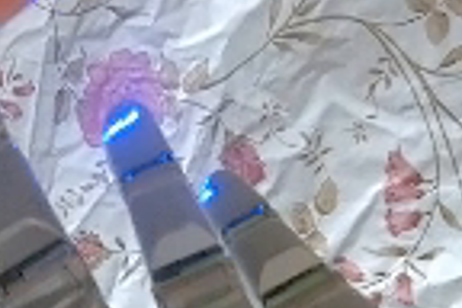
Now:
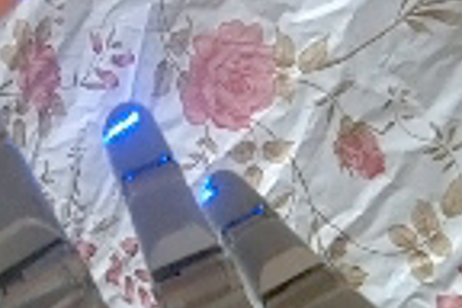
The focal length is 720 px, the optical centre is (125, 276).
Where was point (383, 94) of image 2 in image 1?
[259, 109]
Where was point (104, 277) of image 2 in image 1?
hidden
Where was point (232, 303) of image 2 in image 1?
on the gripper
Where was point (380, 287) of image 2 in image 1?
hidden
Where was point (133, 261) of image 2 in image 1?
hidden
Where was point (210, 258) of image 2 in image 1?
on the gripper
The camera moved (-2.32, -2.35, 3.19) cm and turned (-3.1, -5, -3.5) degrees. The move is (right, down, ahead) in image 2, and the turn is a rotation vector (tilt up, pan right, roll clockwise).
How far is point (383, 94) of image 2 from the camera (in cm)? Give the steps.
Match in image 1: (259, 109)
Lens distortion: small, but non-square pixels can throw off triangulation
Depth by eye ≈ 51.1 cm
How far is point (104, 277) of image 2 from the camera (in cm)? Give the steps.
Match in image 1: hidden, so can't triangulate
Depth by eye ≈ 65.9 cm
